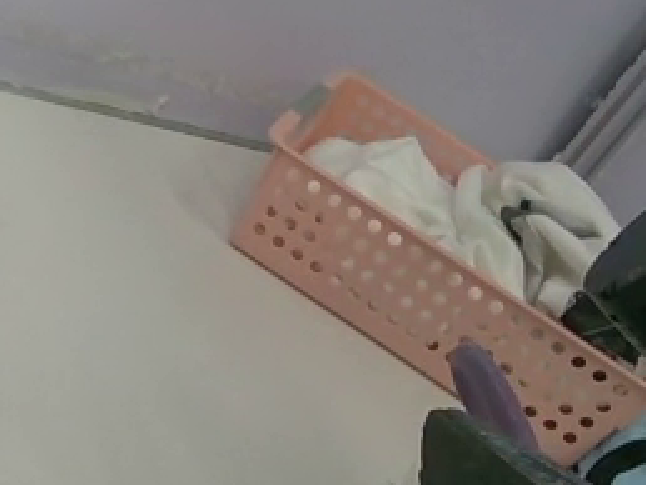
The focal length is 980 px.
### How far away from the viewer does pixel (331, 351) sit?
~24.4 inches

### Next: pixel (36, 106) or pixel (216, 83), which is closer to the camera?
pixel (36, 106)

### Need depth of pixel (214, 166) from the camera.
~29.0 inches

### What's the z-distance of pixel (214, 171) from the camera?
~28.7 inches

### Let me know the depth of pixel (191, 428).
~19.2 inches

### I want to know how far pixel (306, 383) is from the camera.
~22.7 inches

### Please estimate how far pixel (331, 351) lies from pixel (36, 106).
~10.4 inches

